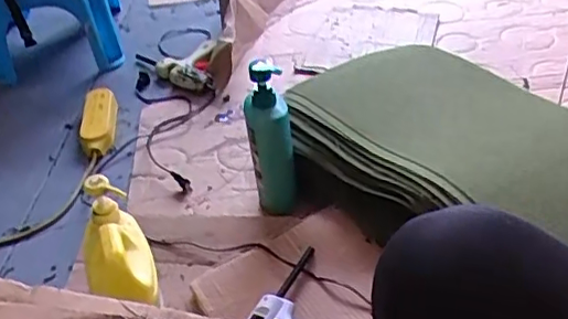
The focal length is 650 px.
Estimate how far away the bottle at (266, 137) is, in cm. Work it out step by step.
Edge pixels: (255, 59), (283, 215)
Physical span ≈ 24.5 cm
Span in pixels = √((283 − 255)² + (215 − 59)²) = 158 px
Depth = focal length × physical span / span in pixels = 650 × 24.5 / 158 = 100.8 cm
